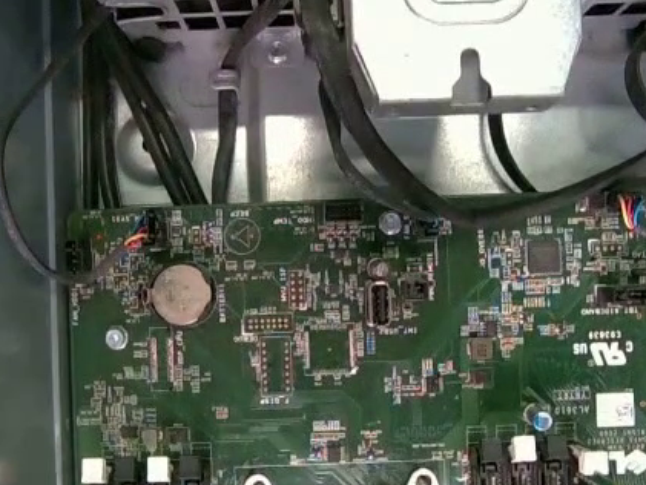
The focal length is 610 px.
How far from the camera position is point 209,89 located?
22.8 centimetres

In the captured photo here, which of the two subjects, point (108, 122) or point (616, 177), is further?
point (108, 122)

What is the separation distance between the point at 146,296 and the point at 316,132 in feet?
0.28

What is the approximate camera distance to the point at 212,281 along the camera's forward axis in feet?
0.67

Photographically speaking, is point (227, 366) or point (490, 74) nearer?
point (490, 74)

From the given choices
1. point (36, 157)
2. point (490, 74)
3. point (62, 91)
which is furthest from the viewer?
point (62, 91)

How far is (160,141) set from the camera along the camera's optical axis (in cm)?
21.8

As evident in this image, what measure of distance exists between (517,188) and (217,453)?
141mm

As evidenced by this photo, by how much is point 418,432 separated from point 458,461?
17 millimetres

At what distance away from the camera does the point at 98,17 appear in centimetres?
19.6

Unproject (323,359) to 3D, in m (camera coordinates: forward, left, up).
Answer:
(0.205, 0.000, -0.040)

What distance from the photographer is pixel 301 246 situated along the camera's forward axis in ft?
0.68

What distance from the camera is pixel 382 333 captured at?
20.6 cm

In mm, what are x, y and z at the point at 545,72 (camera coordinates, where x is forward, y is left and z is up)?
(128, -46, 35)

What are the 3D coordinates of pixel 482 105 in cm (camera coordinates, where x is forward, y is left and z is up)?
(13.3, -3.4, 2.9)

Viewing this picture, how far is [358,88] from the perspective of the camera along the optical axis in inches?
5.50

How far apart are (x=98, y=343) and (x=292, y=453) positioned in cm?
7.6

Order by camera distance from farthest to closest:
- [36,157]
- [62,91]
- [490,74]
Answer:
[62,91]
[36,157]
[490,74]

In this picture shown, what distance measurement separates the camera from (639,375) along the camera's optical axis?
0.676 ft

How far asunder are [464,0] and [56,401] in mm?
170

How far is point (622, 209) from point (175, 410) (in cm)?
15.9

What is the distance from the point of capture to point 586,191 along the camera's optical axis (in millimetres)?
200
